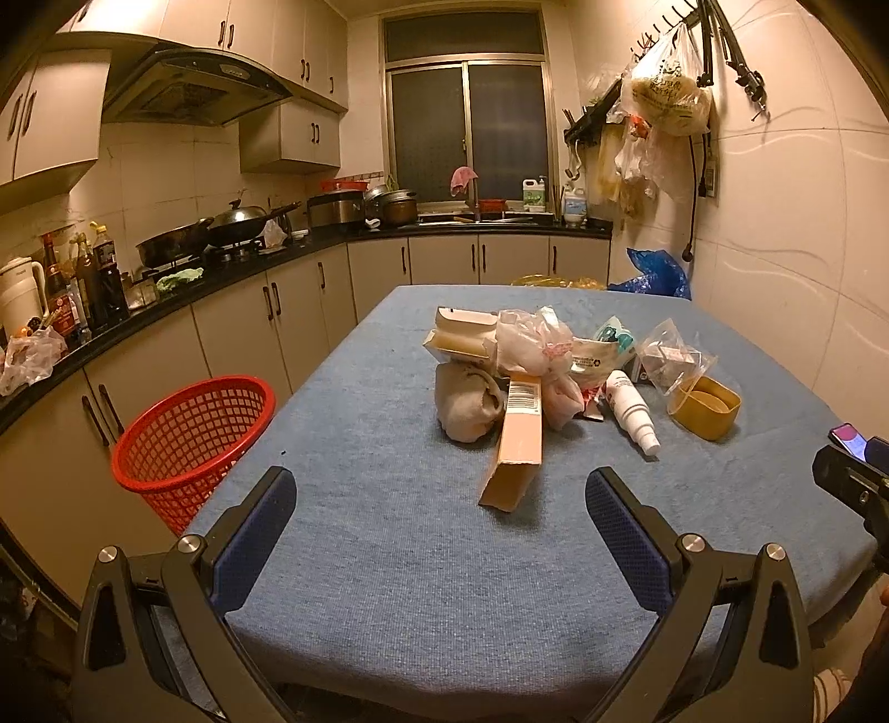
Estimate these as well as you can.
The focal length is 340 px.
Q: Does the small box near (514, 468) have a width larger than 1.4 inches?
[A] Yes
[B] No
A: B
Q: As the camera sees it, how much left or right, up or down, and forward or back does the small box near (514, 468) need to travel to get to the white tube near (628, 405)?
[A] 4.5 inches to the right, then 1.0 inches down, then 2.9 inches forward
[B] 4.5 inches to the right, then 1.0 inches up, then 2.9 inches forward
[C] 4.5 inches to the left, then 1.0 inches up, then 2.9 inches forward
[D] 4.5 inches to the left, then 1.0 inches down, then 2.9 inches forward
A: B
